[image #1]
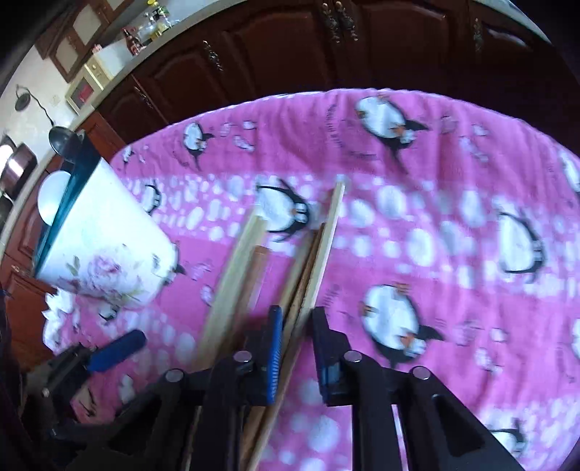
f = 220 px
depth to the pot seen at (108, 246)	121 mm
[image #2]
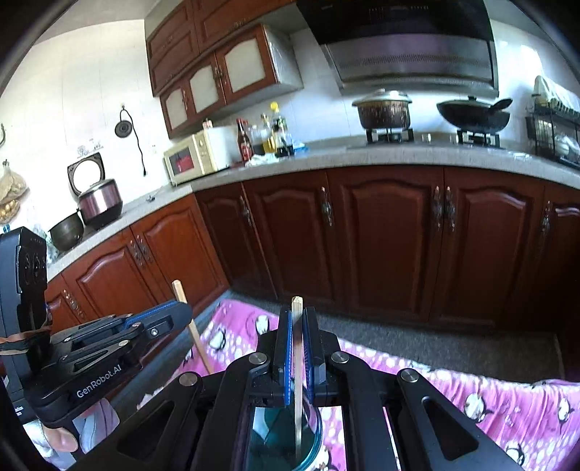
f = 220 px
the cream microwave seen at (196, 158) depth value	1224 mm
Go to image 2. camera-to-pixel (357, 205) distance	749 mm
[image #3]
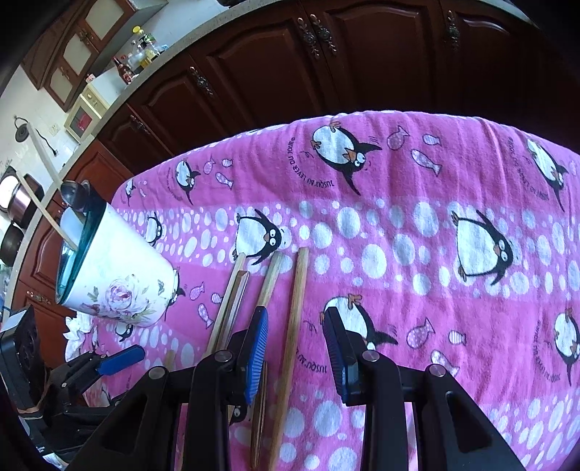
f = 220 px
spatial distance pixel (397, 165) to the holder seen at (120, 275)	249 mm
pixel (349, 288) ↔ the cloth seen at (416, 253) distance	54 mm
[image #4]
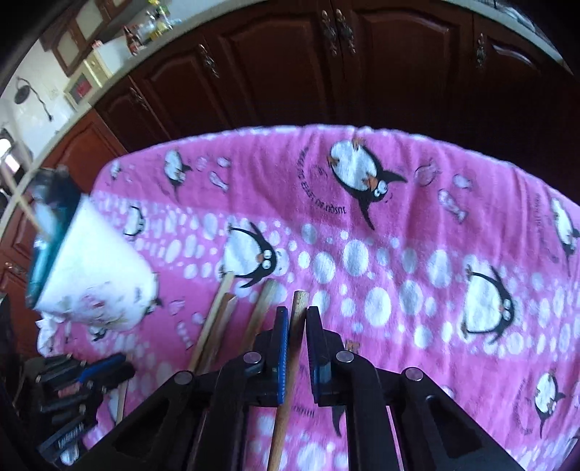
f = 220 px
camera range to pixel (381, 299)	137 mm
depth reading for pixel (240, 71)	531 mm
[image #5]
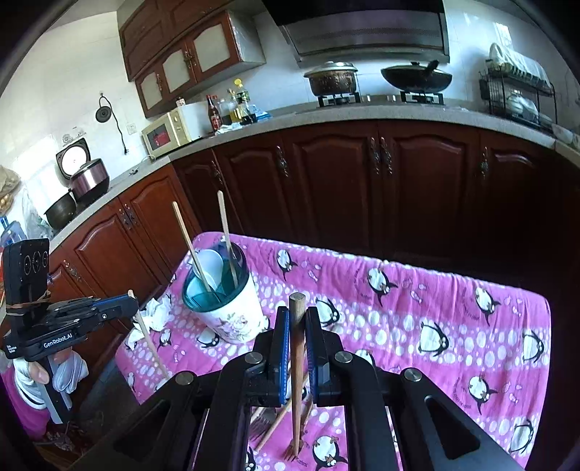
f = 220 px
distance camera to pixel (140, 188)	1023 mm
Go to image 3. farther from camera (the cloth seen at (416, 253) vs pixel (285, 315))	pixel (285, 315)
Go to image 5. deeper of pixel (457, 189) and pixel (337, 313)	pixel (457, 189)
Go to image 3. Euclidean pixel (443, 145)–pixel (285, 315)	177 mm
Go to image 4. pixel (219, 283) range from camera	176 mm
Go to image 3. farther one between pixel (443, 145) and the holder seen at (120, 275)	the holder seen at (120, 275)
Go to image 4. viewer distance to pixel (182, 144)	205 mm
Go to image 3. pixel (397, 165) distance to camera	143 mm
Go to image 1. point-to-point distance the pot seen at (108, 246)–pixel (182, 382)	120 mm
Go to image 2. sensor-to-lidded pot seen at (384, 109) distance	638 mm
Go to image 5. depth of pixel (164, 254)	1250 mm
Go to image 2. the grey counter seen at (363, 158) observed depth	630 mm
